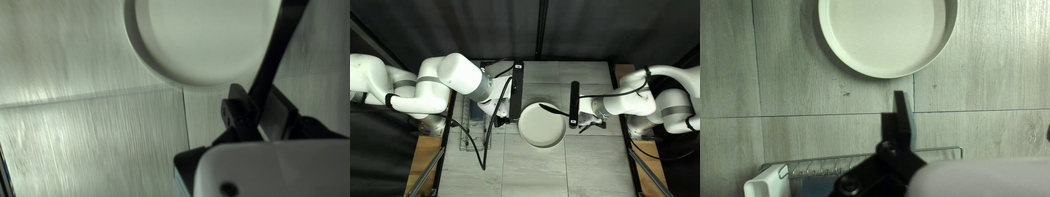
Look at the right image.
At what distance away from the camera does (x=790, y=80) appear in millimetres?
506

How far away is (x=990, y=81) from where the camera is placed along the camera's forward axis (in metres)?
0.484

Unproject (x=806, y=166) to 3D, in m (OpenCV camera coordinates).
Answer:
(-0.139, 0.139, 0.520)

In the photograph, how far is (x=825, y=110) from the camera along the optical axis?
508 millimetres

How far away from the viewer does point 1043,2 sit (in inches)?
18.36

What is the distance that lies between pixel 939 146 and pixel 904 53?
0.639 ft

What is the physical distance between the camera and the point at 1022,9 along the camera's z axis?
47.0 centimetres

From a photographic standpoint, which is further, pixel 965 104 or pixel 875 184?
pixel 965 104

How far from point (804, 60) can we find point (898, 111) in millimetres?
413

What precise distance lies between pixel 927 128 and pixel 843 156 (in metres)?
0.176

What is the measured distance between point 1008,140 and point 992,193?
0.481m

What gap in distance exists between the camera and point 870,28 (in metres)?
0.484

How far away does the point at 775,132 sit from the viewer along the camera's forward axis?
1.699 feet

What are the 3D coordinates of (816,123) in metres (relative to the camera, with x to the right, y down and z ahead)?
(-0.117, 0.050, 0.511)

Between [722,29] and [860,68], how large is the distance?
28.2 centimetres

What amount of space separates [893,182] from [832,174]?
43.8 centimetres

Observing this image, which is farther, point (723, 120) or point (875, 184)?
point (723, 120)

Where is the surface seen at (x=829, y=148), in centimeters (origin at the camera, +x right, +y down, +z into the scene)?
(-9.1, 10.0, 51.4)

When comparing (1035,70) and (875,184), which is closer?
(875,184)

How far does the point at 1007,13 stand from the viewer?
0.472 metres

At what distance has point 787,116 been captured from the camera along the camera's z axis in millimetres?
513
